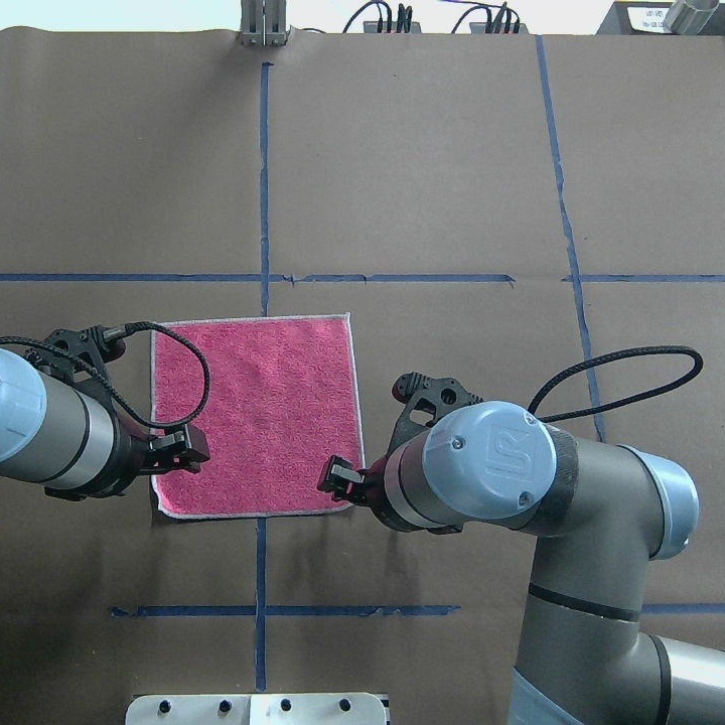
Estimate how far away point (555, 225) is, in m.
0.933
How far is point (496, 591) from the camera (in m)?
0.766
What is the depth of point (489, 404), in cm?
47.0
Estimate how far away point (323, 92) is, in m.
1.004
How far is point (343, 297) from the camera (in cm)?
89.2
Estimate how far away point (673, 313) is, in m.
0.888
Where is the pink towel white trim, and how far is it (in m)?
(282, 401), 0.837 m
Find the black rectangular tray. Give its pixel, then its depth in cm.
(623, 18), 110.8 cm
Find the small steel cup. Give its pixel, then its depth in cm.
(684, 17), 107.7 cm
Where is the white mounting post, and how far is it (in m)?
(256, 708), 0.688 m
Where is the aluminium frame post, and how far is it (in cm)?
(263, 23), 99.1 cm
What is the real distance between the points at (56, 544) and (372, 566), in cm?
34.9
